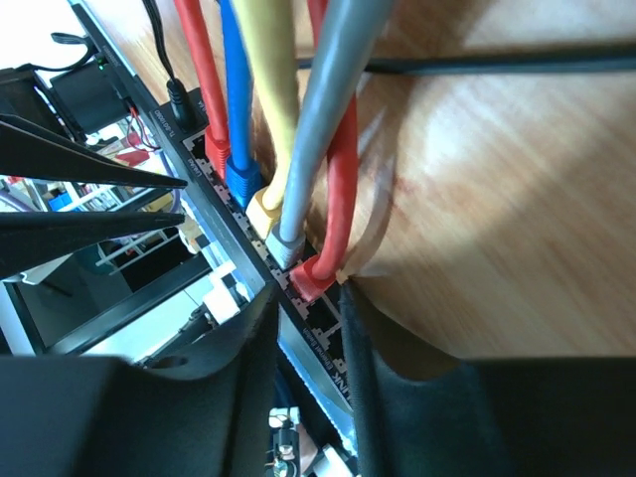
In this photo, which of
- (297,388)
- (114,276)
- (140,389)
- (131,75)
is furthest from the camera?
(114,276)

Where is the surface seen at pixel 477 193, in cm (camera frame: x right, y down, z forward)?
(2.5, -0.7, 6.0)

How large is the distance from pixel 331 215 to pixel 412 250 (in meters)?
0.021

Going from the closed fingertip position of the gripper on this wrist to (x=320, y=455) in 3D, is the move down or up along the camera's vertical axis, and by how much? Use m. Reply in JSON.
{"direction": "down", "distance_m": 0.525}

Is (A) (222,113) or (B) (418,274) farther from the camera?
(A) (222,113)

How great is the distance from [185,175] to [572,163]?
0.171 m

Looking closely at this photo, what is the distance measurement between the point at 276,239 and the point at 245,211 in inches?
1.01

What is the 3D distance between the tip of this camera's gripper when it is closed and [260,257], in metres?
0.026

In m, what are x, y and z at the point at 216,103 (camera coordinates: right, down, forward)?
(-0.030, -0.040, 0.116)

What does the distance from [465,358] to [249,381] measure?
0.055m

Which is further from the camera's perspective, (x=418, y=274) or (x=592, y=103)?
(x=418, y=274)

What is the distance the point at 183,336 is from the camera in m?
1.036

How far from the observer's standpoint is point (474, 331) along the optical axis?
0.085 metres

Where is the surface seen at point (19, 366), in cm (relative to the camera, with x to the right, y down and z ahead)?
(-2.7, 1.2, 3.4)

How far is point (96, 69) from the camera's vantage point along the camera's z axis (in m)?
0.392

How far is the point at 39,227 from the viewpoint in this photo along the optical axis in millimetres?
130

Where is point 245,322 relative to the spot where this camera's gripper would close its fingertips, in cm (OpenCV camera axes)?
(-1.7, 0.2, -4.9)

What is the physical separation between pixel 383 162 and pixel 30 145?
0.116 m

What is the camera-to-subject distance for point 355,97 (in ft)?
0.203

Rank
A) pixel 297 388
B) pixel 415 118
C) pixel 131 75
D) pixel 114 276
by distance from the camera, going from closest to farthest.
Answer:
pixel 415 118, pixel 131 75, pixel 297 388, pixel 114 276

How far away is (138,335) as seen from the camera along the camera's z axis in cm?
399.1

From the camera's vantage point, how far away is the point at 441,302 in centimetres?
9.0

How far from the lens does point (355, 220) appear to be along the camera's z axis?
0.107 metres

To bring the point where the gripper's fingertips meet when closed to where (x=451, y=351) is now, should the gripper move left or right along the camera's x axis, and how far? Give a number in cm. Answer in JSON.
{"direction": "right", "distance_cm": 3.8}

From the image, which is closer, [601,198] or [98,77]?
[601,198]

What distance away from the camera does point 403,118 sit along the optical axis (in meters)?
0.065

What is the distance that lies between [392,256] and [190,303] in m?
4.351
